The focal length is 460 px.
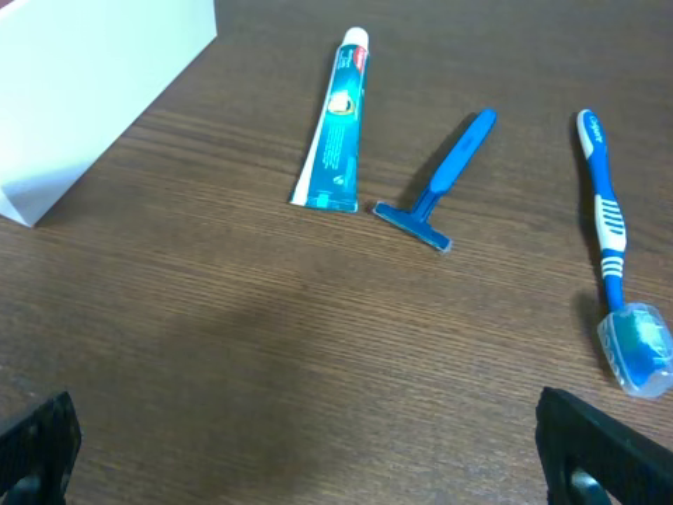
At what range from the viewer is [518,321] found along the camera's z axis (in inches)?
8.79

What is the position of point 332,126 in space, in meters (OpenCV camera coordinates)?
(-0.002, -0.071, 0.258)

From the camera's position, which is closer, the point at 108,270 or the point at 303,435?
the point at 303,435

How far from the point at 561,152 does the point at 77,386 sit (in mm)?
295

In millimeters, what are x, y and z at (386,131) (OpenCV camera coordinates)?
(30, -75, 285)

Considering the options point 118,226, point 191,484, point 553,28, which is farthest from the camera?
point 553,28

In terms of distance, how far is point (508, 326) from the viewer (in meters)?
0.221

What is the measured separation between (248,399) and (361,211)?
115 mm

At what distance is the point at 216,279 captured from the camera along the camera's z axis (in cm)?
21.4

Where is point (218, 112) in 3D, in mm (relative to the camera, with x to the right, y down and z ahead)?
(-74, -87, 276)

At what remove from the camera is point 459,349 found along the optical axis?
0.692ft

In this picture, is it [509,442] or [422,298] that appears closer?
[509,442]

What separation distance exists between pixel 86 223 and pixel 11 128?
5.8 cm

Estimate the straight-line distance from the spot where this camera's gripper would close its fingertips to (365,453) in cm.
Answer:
10.0

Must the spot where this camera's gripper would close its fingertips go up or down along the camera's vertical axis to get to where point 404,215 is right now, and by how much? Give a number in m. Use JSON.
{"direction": "up", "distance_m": 0.054}

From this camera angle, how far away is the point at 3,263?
8.01 inches

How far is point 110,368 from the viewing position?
0.185 meters

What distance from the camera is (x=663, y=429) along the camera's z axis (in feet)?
0.668

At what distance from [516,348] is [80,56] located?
241mm

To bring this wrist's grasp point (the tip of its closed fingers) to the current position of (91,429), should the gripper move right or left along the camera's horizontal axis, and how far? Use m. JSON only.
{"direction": "left", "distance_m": 0.088}

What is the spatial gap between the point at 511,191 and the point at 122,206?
8.48 inches

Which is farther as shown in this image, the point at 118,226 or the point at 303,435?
the point at 118,226

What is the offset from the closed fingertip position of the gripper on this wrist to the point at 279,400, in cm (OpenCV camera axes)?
(-1.5, 2.7, 9.3)

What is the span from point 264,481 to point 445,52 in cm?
30.6

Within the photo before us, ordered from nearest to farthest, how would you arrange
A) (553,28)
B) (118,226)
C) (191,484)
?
(191,484) → (118,226) → (553,28)

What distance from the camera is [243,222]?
0.234 meters

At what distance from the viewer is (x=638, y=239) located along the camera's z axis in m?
0.261
